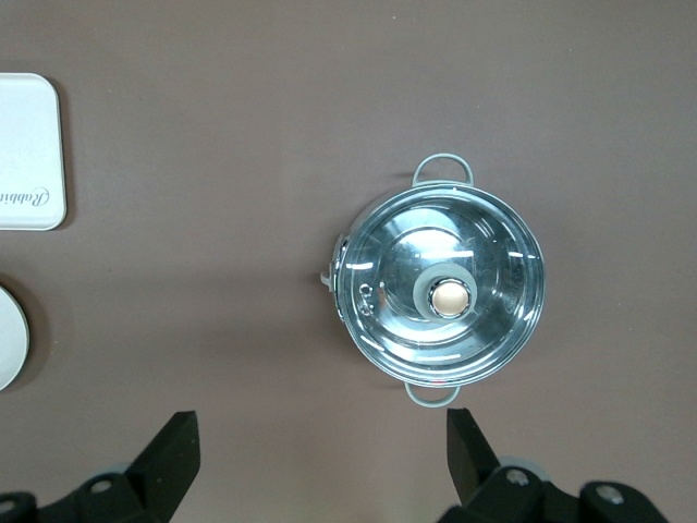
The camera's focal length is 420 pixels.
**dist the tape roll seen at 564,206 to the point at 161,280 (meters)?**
I'd need a view that shows the tape roll, and this one doesn't.

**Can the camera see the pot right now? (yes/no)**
Yes.

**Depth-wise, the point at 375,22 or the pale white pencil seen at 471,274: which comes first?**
This image doesn't seem to have a pale white pencil in it.

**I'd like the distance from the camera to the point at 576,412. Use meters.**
The camera's distance to the point at 576,412 comes out to 0.649 metres.

